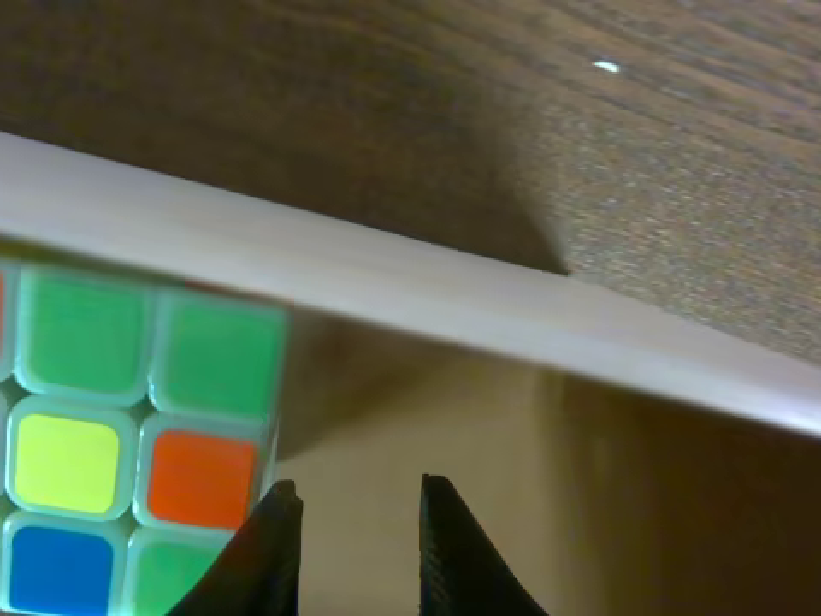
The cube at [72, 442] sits 10 centimeters from the camera.
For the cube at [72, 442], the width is 2 centimeters.
